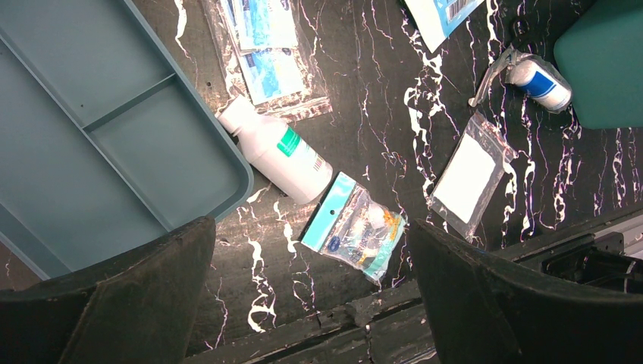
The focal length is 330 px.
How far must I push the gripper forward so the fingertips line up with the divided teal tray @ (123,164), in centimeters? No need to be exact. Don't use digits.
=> nine centimetres
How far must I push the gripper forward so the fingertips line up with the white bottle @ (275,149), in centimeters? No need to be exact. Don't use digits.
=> ten centimetres
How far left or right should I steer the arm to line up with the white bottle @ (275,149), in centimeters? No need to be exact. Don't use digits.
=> left: three centimetres
